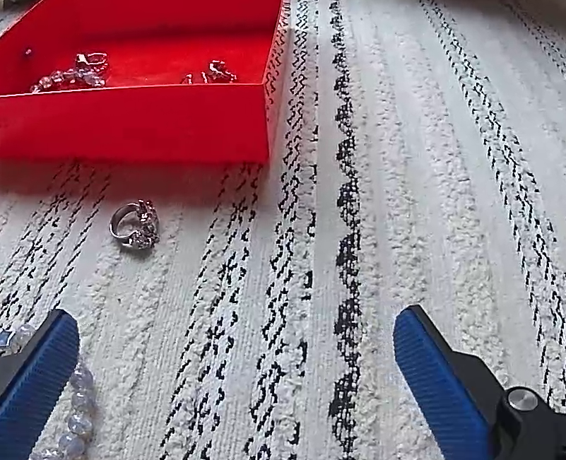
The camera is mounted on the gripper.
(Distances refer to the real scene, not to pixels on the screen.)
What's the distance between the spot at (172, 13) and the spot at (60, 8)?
~4.0 in
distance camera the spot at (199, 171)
~9.2 in
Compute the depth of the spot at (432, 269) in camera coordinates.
~7.5 in
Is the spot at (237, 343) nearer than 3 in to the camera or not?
no
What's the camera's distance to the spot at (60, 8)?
~12.0 in
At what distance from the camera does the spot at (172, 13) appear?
~12.9 in
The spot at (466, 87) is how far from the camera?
~10.9 in
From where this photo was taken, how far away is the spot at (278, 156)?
~9.4 in
